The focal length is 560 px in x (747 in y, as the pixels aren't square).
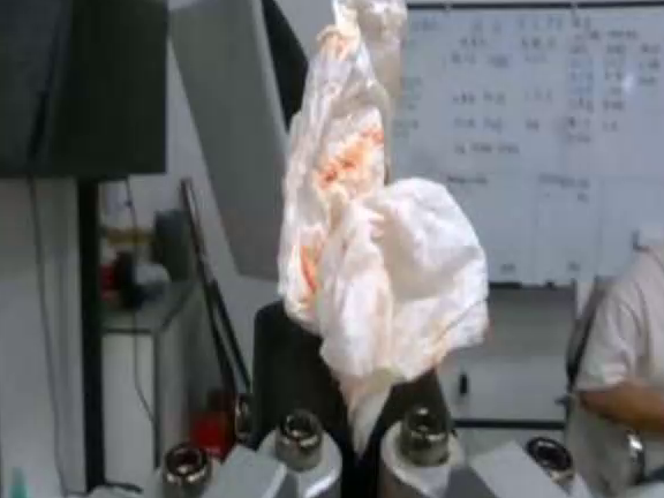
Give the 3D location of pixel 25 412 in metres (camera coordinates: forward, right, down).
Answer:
(1.080, -0.631, 0.252)

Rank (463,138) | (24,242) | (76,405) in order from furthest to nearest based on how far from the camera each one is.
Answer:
(463,138), (76,405), (24,242)

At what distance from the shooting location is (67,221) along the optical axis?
1.227 m

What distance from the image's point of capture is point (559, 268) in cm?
285.1

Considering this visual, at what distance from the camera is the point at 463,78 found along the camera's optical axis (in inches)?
106.28

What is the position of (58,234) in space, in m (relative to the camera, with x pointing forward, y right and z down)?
(1.187, -0.608, -0.025)

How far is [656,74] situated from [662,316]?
130.9 cm

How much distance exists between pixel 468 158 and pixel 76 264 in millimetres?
1943

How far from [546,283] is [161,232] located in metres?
1.850

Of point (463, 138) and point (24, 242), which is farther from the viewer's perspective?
point (463, 138)

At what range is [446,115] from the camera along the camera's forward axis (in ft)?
8.884

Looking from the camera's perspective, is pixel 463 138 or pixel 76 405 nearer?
pixel 76 405

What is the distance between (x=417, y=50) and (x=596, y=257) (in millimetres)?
1172

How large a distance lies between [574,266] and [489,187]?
21.03 inches

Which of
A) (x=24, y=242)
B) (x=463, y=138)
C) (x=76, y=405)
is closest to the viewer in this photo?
(x=24, y=242)

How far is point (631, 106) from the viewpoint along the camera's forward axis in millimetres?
2764

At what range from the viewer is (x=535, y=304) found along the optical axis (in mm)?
3028

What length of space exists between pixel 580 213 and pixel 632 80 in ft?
1.629

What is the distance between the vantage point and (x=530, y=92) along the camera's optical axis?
8.940ft

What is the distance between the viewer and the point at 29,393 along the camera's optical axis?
109.5 centimetres

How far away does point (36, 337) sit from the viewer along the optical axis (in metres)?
1.113

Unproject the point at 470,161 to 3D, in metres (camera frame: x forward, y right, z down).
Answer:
(2.739, 0.642, -0.304)
